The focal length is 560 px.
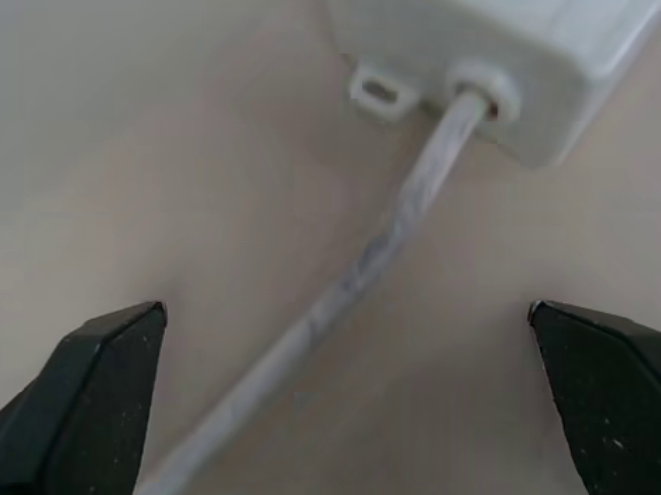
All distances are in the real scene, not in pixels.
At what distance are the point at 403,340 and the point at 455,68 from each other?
0.047 metres

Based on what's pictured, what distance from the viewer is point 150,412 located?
94 millimetres

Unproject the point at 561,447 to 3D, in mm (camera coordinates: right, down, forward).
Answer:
(39, 33, 93)

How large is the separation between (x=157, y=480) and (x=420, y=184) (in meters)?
0.065

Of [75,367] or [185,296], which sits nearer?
[75,367]

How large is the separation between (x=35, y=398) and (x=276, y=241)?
0.182ft

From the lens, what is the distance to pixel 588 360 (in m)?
0.085

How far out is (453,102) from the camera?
102 mm

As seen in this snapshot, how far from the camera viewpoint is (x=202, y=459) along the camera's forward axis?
8.6 cm

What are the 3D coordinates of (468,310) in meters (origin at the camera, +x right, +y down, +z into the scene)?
(0.025, 0.011, 0.101)

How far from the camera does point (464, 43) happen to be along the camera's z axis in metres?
0.094

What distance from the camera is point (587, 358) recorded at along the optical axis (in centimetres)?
8.5

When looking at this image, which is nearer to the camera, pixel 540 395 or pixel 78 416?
pixel 78 416

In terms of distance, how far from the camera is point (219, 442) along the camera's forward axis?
87 mm

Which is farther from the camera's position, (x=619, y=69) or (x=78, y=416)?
(x=619, y=69)

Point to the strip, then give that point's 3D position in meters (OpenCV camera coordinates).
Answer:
(519, 40), at (0.028, -0.031, 0.088)

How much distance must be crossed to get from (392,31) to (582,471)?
7.9 centimetres

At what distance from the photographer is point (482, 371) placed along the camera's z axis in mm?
98
